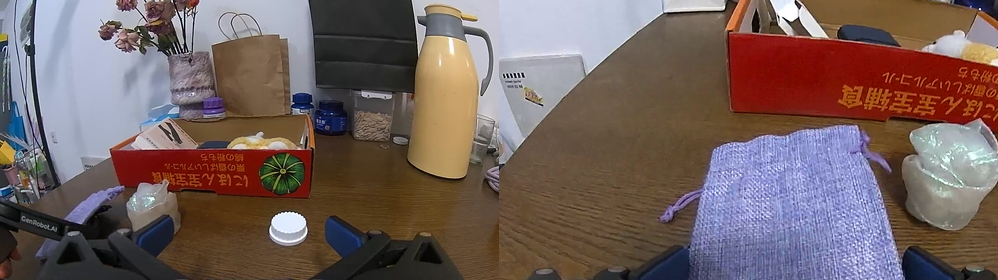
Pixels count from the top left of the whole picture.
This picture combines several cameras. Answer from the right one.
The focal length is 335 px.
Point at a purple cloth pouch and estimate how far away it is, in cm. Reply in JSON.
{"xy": [793, 226], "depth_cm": 14.8}
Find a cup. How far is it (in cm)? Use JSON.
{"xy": [953, 176], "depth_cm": 16.6}
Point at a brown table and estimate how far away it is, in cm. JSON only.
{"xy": [597, 154], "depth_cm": 22.1}
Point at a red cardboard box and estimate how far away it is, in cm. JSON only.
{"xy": [888, 91], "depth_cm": 25.0}
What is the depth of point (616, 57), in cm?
34.4
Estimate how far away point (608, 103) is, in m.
0.271
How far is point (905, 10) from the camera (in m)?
0.408
